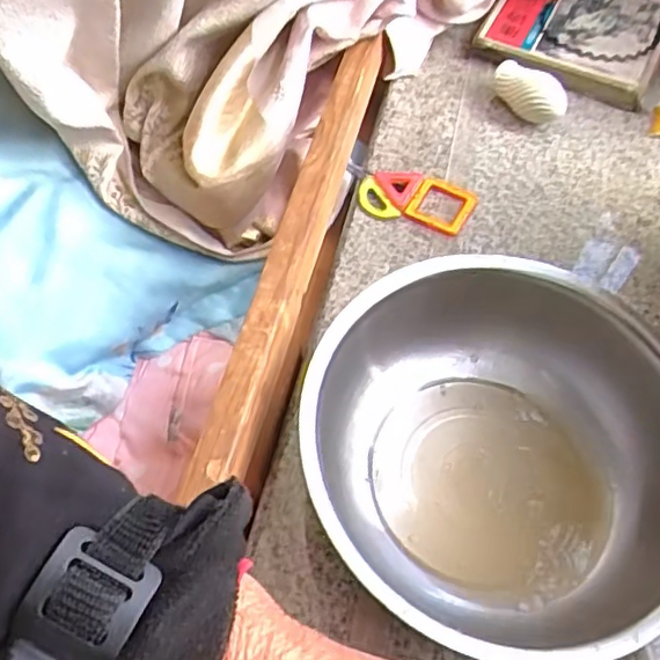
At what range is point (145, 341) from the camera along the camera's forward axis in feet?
2.294

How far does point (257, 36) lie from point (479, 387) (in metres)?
0.351

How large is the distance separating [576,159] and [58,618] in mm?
642

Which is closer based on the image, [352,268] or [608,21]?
[352,268]

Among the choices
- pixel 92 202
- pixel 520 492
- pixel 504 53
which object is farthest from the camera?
pixel 504 53

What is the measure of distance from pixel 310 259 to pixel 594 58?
447mm

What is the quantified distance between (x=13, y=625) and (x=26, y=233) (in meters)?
0.506

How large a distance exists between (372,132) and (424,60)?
12.2 centimetres

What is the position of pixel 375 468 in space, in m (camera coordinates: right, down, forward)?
(0.034, 0.102, 0.502)

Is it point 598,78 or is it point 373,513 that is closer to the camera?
point 373,513

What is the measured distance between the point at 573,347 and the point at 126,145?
0.483m

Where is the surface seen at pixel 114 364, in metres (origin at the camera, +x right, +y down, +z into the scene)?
(-0.217, 0.034, 0.688)

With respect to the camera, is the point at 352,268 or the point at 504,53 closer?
the point at 352,268

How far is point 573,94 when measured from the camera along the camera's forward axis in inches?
29.17

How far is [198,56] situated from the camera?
624 millimetres

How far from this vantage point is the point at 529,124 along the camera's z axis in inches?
28.30

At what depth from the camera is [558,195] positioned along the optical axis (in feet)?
2.190

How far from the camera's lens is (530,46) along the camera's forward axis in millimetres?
757

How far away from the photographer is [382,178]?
0.674m

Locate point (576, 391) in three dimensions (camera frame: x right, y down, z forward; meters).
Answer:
(0.190, 0.048, 0.527)

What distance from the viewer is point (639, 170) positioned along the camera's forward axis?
69.0cm

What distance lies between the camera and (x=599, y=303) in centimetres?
49.5

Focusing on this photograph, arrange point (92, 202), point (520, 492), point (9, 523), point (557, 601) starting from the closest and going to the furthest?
point (9, 523) < point (557, 601) < point (520, 492) < point (92, 202)
